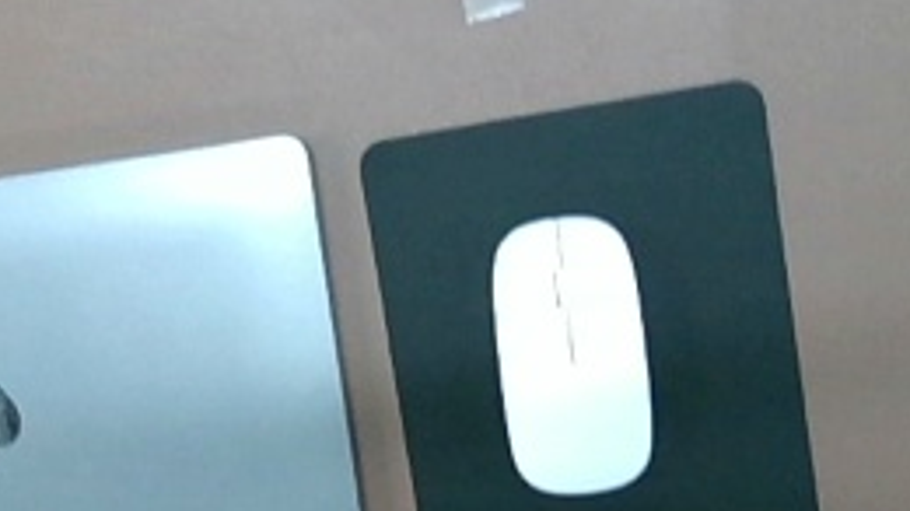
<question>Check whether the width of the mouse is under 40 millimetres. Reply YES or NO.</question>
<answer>NO</answer>
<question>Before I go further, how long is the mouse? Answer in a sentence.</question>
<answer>I'd put the mouse at 116 millimetres.</answer>
